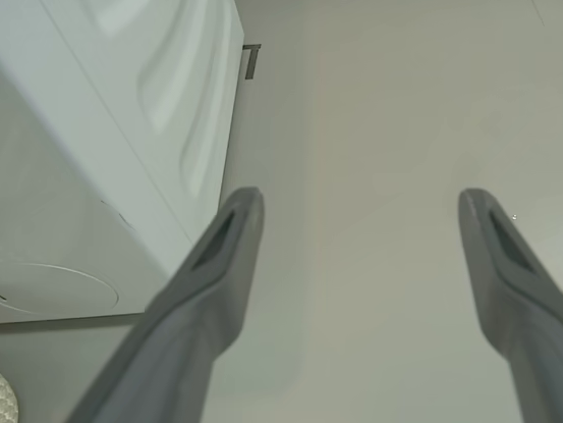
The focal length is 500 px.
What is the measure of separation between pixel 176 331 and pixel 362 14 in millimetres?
783

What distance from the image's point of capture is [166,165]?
434 millimetres

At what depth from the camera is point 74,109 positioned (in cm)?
30.7

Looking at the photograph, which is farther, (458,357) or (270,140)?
(270,140)

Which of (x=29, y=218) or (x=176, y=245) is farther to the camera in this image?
(x=176, y=245)

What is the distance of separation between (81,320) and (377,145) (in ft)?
1.24

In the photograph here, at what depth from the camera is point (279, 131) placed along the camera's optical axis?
646mm

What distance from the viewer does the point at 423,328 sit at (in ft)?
1.49

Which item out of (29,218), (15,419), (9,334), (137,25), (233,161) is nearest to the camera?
(29,218)

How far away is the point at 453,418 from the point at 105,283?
0.31 metres

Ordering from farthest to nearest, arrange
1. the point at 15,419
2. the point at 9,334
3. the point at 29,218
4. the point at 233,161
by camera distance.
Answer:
the point at 233,161, the point at 9,334, the point at 15,419, the point at 29,218

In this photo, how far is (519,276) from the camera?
83 millimetres

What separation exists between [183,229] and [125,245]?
0.08 m

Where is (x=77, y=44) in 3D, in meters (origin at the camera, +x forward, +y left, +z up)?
(0.316, 0.125, 0.103)

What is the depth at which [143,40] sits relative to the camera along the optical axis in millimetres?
409

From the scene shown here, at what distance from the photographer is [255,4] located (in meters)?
0.84

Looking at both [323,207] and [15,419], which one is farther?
[323,207]

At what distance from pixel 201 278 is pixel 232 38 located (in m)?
0.69

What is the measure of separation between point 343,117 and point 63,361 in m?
0.42

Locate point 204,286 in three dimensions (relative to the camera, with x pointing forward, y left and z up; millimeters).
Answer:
(83, 13, -12)

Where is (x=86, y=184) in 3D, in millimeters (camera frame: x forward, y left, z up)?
(328, 123, 17)

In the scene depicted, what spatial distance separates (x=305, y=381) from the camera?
1.472 feet

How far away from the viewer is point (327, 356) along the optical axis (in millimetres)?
458
